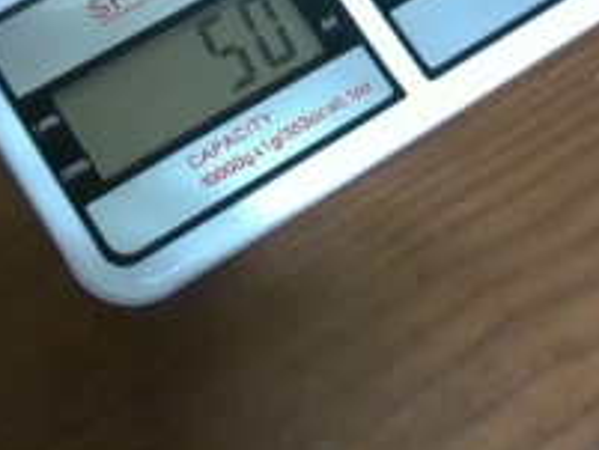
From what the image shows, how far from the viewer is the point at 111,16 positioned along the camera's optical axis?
0.185 metres

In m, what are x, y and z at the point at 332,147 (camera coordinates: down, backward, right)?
(-0.015, -0.189, 0.006)

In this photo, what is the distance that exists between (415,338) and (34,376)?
0.245 ft

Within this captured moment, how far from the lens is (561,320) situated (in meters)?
0.200

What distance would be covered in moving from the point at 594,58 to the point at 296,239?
3.14 inches

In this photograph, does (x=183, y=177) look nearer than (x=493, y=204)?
Yes

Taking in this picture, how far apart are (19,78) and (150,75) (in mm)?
25

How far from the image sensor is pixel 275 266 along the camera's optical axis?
0.196m

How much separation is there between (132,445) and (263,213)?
1.97 inches

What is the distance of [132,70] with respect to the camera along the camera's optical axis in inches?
7.24

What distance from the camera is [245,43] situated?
18.9 cm

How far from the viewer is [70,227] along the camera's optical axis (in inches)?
6.93

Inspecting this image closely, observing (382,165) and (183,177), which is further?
(382,165)

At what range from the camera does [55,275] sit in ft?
0.623

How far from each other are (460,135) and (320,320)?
0.166 feet

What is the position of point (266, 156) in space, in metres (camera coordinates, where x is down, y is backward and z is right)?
(-0.013, -0.186, -0.007)

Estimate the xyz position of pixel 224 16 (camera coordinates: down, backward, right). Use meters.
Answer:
(-0.041, -0.189, -0.015)

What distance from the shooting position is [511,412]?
0.193 m

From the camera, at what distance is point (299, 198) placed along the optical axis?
0.186m

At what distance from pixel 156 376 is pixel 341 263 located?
4.3 cm
